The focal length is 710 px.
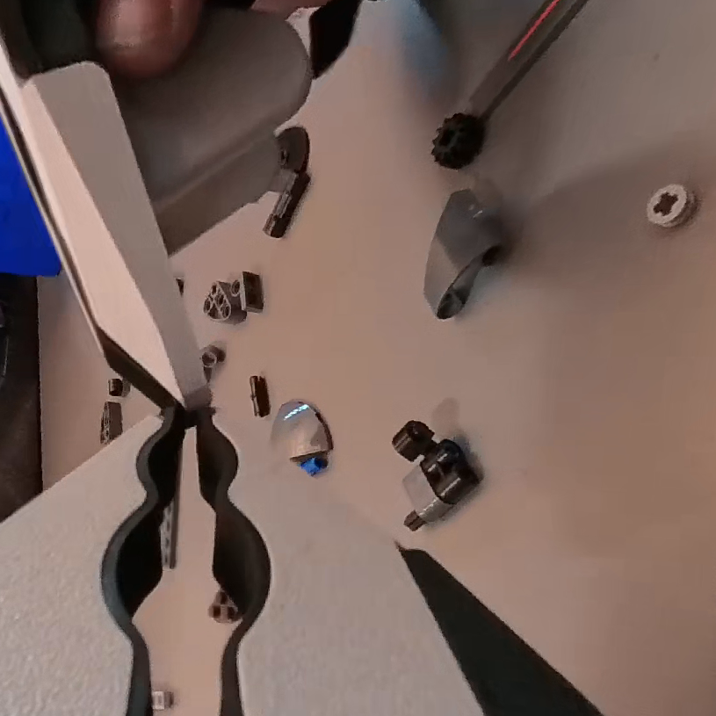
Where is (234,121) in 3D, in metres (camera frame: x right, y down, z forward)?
(-0.026, -0.045, 0.147)

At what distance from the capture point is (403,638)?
0.080m

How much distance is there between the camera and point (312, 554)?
92 millimetres

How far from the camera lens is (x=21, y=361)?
534mm

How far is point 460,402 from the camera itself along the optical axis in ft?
0.664

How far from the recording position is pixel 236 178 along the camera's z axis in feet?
0.578

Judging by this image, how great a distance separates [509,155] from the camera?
0.675 feet

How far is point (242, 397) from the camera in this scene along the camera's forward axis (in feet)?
0.944

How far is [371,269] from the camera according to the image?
0.791 feet

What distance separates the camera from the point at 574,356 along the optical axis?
0.180 metres
